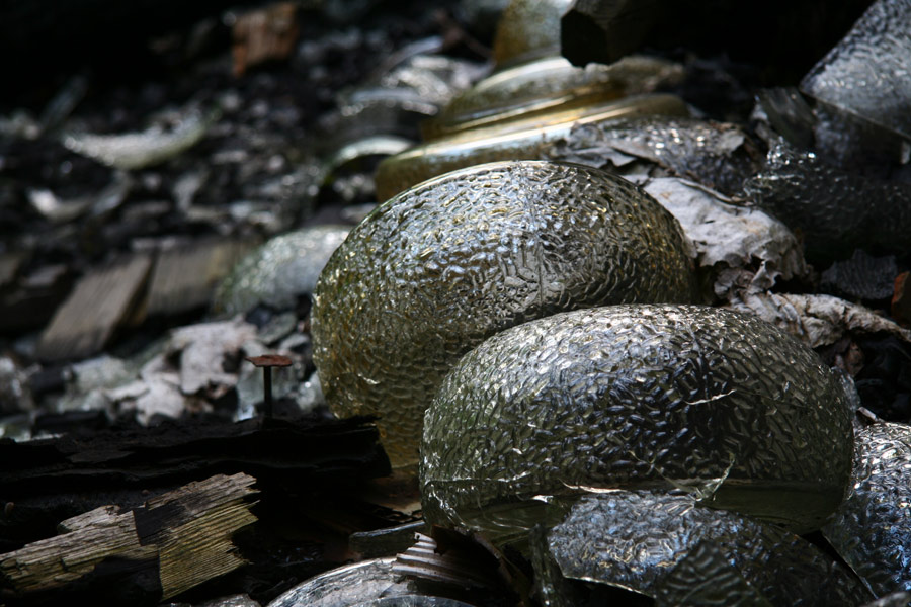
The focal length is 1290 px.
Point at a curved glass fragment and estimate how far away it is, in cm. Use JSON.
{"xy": [639, 418], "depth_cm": 24.2}
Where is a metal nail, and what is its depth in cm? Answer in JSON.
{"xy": [268, 375], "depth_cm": 28.6}
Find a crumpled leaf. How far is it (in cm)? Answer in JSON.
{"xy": [730, 232], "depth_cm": 30.6}
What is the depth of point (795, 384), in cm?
24.7
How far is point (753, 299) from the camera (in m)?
0.299
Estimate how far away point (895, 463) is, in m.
0.256
